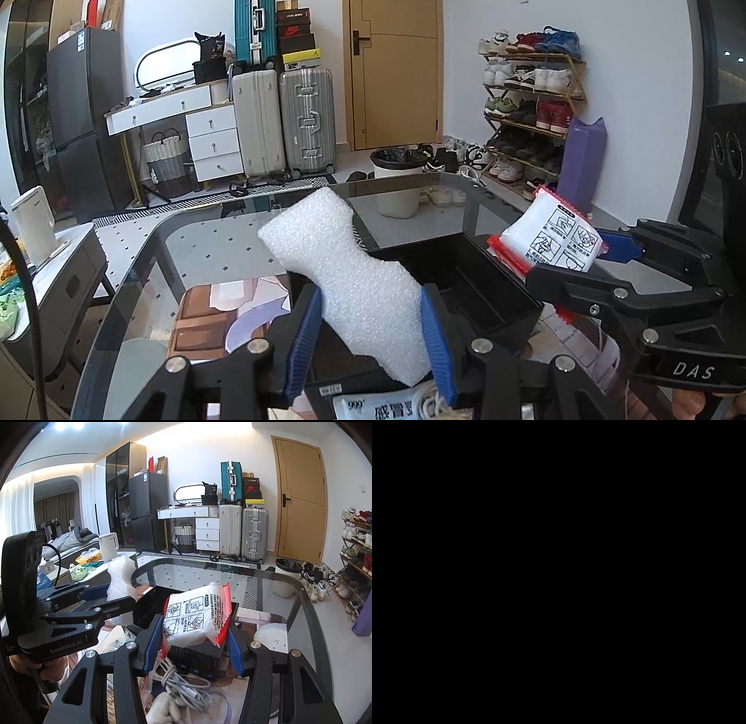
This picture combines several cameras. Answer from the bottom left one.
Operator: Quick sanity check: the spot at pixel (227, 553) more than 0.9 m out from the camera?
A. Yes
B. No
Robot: A. Yes
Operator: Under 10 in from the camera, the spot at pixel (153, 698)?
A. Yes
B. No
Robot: A. Yes
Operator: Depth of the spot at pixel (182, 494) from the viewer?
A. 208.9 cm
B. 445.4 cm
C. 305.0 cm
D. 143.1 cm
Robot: A. 208.9 cm
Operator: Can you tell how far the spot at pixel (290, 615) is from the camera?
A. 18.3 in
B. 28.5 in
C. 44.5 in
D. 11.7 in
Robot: D. 11.7 in
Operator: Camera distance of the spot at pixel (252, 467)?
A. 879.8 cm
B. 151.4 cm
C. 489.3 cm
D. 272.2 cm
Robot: B. 151.4 cm
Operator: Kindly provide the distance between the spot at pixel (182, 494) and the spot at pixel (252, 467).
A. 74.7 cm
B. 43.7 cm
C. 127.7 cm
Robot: C. 127.7 cm
